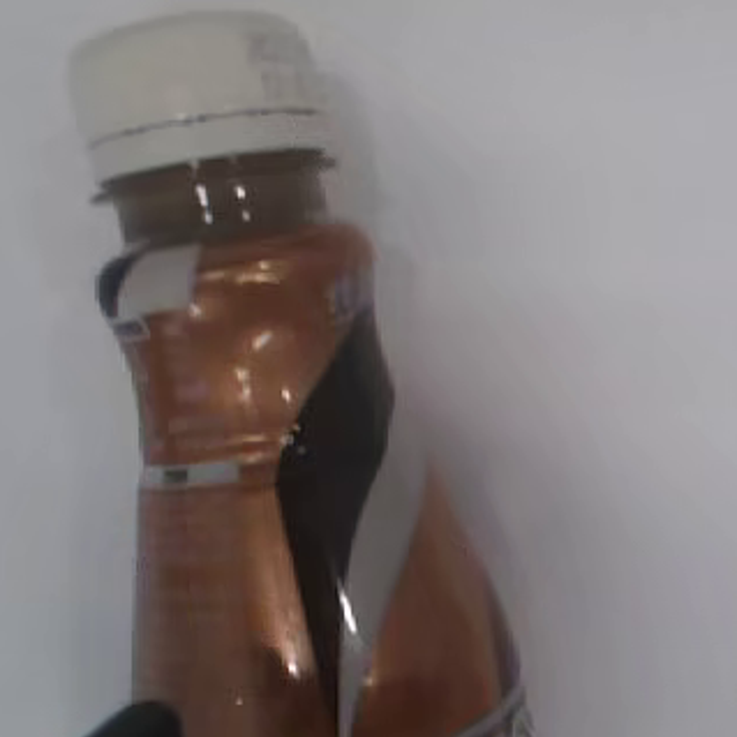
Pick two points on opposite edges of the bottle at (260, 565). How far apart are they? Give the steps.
Actual size ≈ 4.5 cm
Edges: (136, 590), (458, 526)
Apparent size = √((458 − 136)² + (590 − 526)²) = 328 px
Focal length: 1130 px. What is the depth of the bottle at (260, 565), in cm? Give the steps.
Depth = focal length × actual size / apparent size = 1130 × 4.5 / 328 = 15.5 cm
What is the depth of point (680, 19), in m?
0.184
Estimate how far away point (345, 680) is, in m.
0.146
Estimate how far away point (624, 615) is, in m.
0.205
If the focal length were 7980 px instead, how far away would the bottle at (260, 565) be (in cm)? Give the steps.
Depth = focal length × actual size / apparent size = 7980 × 4.5 / 328 = 109.5 cm
